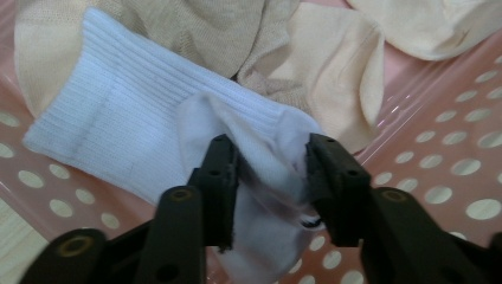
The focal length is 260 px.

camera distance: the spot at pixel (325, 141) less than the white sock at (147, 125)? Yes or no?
Yes.
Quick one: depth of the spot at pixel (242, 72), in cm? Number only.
11.6
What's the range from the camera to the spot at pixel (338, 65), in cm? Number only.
13.8
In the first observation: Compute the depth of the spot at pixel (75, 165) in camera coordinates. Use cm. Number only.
11.3
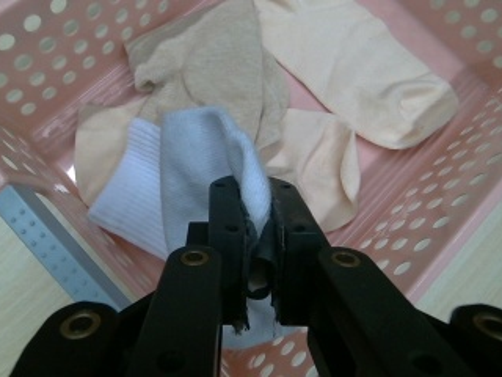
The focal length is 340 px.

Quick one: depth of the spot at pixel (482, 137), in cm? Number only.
21.0
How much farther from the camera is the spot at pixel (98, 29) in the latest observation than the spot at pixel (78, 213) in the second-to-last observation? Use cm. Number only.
8.3
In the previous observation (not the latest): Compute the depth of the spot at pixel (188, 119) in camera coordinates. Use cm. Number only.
9.5
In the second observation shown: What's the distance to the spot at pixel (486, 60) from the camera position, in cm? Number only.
25.7
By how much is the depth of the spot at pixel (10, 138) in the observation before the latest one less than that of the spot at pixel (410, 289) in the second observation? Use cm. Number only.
4.0
